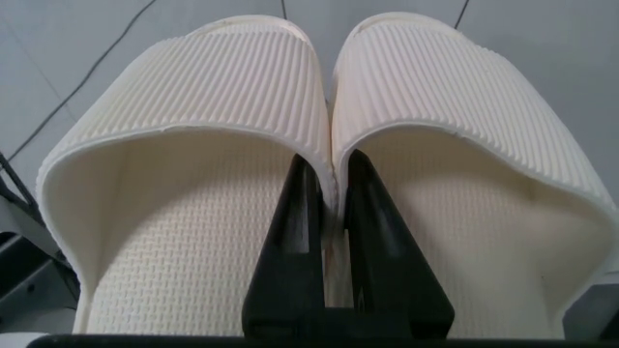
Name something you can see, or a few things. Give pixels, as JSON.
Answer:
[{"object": "cream slippers", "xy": [193, 115]}]

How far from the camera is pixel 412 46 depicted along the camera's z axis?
135 millimetres

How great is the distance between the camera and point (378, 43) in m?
0.141

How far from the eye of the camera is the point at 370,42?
145 millimetres

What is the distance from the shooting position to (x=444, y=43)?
13.9 cm

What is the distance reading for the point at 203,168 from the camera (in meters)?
0.155

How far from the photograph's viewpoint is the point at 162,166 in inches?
6.13
